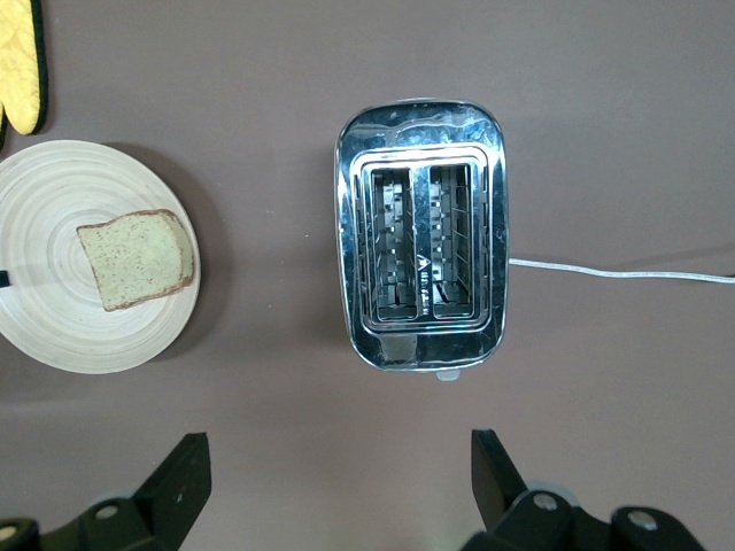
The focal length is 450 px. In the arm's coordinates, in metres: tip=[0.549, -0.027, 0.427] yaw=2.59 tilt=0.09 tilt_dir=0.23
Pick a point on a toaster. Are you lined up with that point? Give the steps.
Toaster: pixel (422, 251)
Spot straight below the gripper: (374, 291)
Error right in the image ≈ 0.044 m
Error up in the image ≈ 0.038 m
Image right, in the arm's axes = (cos(yaw), sin(yaw)) = (cos(2.59), sin(2.59)) = (-0.852, 0.524)
Image up, in the arm's axes = (-sin(yaw), cos(yaw)) = (-0.524, -0.852)
Move = error right × image right + error up × image up = 0.044 × (-0.852, 0.524) + 0.038 × (-0.524, -0.852) = (-0.057, -0.009) m
New position = tip + move = (0.549, -0.027) + (-0.057, -0.009) = (0.492, -0.036) m
Distance to move = √((-0.057)² + (-0.009)²) = 0.058 m
Lined up (within 0.02 m)? 0.058 ≥ 0.02, so no
